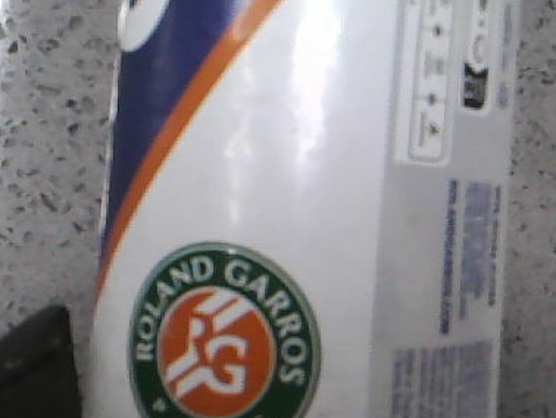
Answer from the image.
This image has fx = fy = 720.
How much lateral travel brings the tool tip in line with the can at (294, 342)? Answer in centimeters.
0.4 centimeters left
Tell me whether the can at (294, 342) is above or below the gripper axis in the wrist view, and how far.
(A) 2.1 centimeters down (B) 2.1 centimeters up
B
